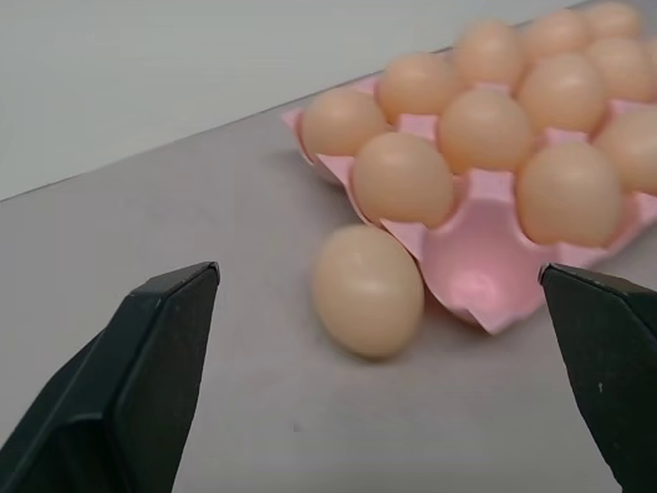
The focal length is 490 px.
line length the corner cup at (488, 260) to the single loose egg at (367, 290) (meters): 0.060
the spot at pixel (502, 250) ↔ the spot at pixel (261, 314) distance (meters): 0.098
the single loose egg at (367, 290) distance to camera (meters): 0.163
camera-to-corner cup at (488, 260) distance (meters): 0.193
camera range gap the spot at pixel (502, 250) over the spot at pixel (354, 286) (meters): 0.029
